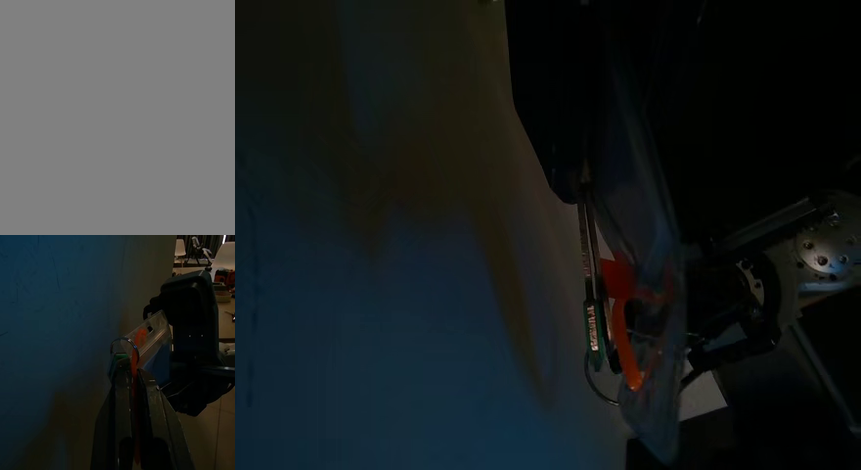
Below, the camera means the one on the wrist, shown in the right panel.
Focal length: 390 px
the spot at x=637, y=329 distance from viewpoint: 85 mm
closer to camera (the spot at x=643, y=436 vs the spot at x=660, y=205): the spot at x=660, y=205
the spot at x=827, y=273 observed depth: 212 mm
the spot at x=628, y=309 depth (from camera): 88 mm
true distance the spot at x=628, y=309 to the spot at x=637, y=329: 5 mm
